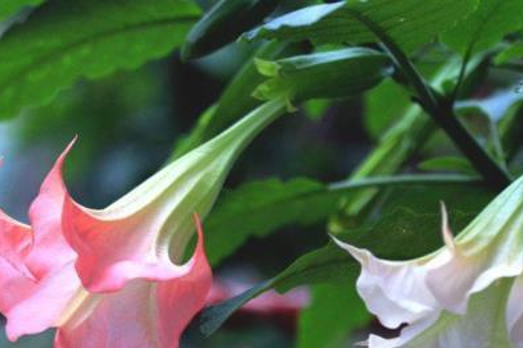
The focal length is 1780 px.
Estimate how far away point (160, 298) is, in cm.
95.3
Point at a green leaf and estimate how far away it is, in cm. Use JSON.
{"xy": [339, 262], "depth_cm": 103.1}
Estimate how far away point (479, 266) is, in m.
0.931
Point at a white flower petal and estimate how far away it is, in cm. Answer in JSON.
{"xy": [396, 286], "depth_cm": 91.1}
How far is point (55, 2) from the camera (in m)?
1.246
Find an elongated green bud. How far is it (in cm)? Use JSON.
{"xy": [322, 75], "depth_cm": 106.6}
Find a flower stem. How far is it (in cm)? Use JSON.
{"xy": [440, 111], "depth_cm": 113.2}
